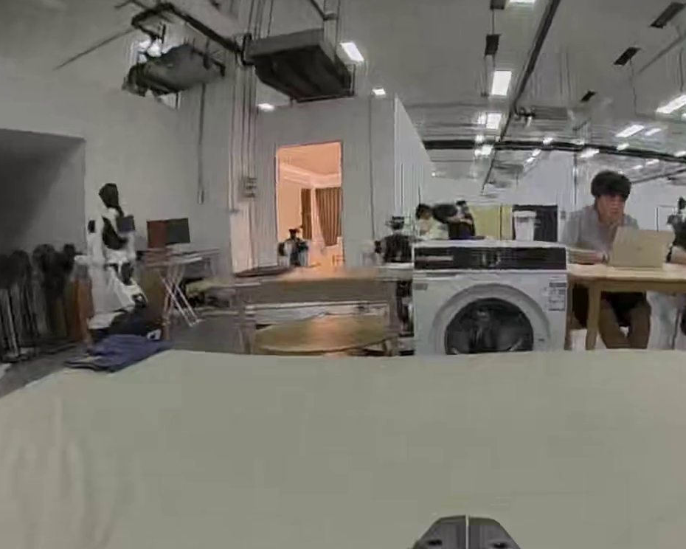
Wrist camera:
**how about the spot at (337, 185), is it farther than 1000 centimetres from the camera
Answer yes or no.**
No.

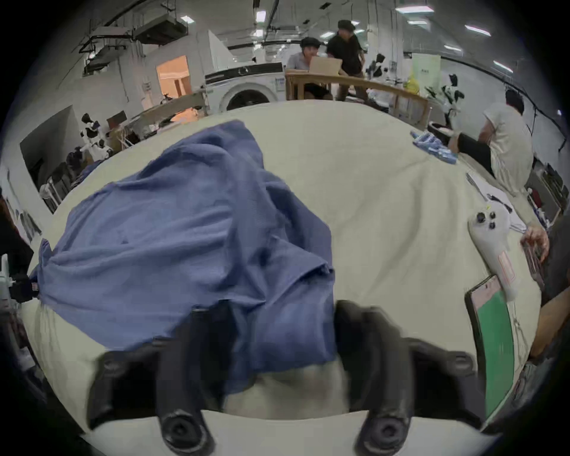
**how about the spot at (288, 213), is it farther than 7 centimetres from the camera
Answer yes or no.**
Yes.

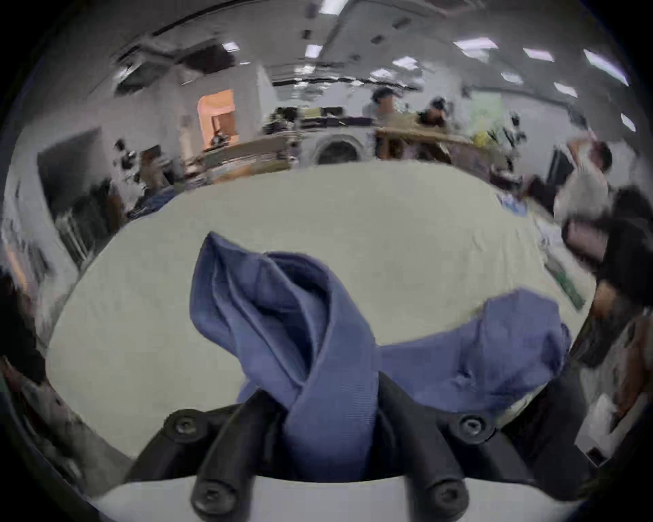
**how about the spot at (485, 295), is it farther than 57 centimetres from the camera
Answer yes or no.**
No.

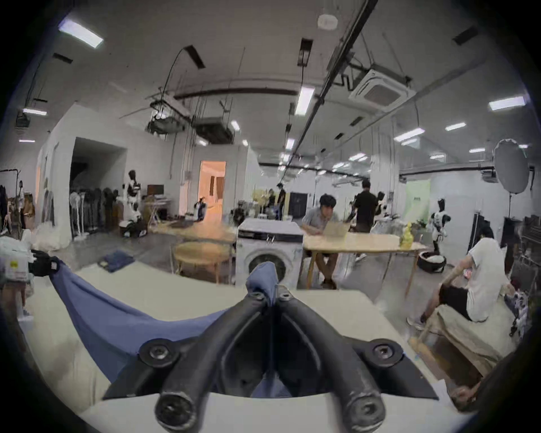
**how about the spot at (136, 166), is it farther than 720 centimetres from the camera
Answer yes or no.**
No.

